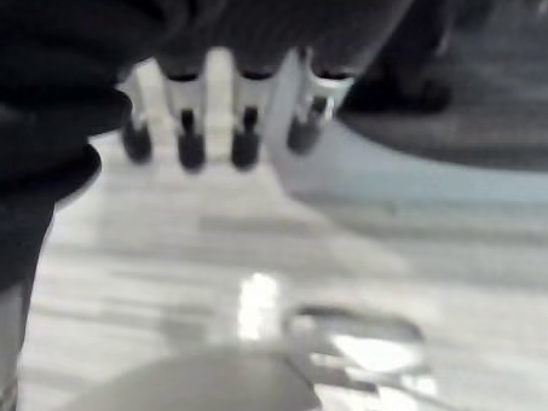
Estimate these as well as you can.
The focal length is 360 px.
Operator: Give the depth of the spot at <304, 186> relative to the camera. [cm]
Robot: Its depth is about 19.7 centimeters.
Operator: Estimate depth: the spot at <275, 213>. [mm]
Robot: The depth is 191 millimeters.
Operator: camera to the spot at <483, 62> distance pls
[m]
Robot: Around 0.174 meters.
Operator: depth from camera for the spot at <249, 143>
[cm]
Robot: Somewhere near 13.9 centimeters.
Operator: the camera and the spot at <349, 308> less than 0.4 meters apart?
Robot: Yes.
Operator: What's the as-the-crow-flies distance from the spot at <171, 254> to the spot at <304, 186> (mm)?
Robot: 85 millimeters
